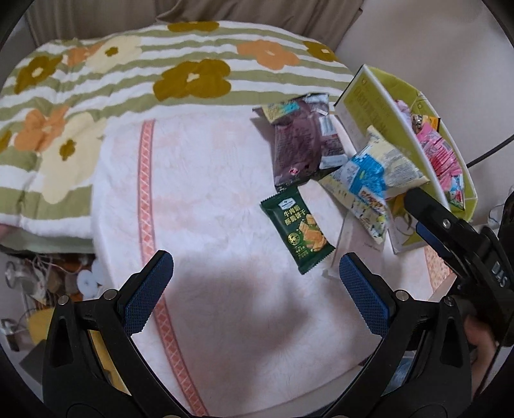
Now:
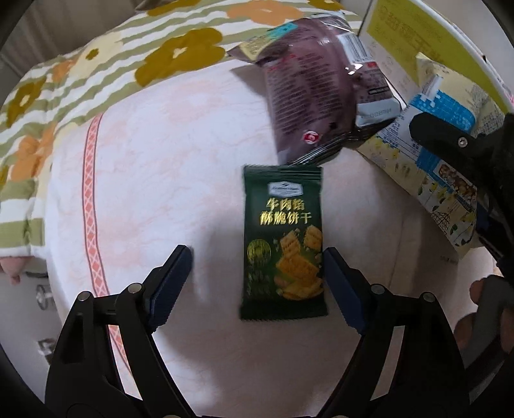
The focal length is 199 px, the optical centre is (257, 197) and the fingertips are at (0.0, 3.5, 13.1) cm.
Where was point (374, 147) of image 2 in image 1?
[328, 181]
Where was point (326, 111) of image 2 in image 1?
[304, 158]
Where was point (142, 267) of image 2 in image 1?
[191, 231]
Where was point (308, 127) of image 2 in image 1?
[293, 166]
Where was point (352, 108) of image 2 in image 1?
[318, 158]
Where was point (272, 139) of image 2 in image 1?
[272, 169]
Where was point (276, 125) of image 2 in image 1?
[277, 162]
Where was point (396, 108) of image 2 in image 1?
[344, 160]
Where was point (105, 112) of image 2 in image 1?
[157, 122]
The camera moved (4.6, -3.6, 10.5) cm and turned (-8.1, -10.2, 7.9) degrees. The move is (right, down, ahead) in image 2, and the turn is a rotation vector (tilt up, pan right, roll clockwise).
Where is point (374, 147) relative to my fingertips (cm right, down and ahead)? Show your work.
Same point in image 1: (328, 181)
Lens distortion: too large to triangulate
Depth by eye ≈ 12.5 cm
Right of the camera ≈ 8.7 cm
Down from the camera ≈ -3.6 cm
Offset = (right, down, depth) - fingertips = (8.7, -3.6, 12.5) - (0.0, 3.5, 13.1) = (8.7, -7.1, -0.6) cm
Between the fingers? no
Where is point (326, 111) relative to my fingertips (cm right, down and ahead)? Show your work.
Same point in image 1: (304, 158)
Lens distortion: too large to triangulate
Depth by eye ≈ 11.8 cm
Right of the camera ≈ 4.6 cm
Down from the camera ≈ -5.7 cm
Offset = (right, down, depth) - fingertips = (4.6, -5.7, 11.8) - (0.0, 3.5, 13.1) = (4.6, -9.2, -1.3) cm
Between the fingers? no
